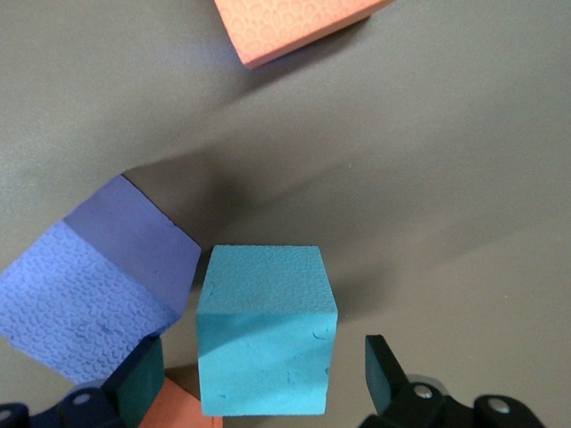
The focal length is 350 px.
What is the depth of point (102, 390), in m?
0.11
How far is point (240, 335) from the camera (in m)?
0.14
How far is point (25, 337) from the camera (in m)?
0.14
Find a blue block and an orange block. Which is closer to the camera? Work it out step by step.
Blue block: at (266, 312), depth ≈ 14.1 cm
Orange block: at (175, 409), depth ≈ 21.7 cm
Compare the depths: 14.1 < 21.7
Closer to the camera: blue block
